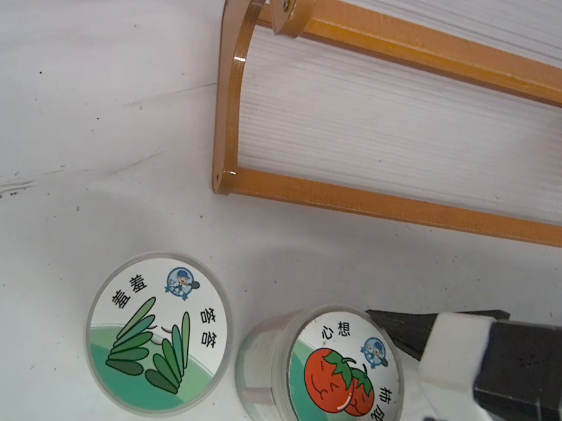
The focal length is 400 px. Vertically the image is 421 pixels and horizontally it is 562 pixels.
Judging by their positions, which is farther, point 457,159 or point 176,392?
point 457,159

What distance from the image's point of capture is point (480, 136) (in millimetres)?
486

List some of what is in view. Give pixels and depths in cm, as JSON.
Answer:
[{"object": "green-lidded jar", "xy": [158, 333], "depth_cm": 20.7}, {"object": "seed container", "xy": [344, 380], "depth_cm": 24.5}]

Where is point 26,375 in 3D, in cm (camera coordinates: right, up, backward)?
(-16.7, -10.2, -24.1)

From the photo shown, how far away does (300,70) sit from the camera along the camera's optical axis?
1.331ft

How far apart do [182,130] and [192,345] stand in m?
0.183

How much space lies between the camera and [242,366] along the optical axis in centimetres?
28.8

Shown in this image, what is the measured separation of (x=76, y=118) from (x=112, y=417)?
8.27 inches

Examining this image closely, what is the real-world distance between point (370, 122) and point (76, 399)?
346 millimetres

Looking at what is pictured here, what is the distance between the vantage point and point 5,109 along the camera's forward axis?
0.907 ft

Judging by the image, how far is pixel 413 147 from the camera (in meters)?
0.440

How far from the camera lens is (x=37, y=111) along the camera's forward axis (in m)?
0.286

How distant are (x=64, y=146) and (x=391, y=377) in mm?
273

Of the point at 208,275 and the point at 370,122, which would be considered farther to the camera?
the point at 370,122

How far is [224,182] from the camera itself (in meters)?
0.311

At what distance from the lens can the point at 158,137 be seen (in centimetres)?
32.4

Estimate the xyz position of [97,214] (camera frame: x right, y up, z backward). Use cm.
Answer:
(-13.9, -0.3, -28.7)

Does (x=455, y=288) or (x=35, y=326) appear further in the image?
(x=455, y=288)
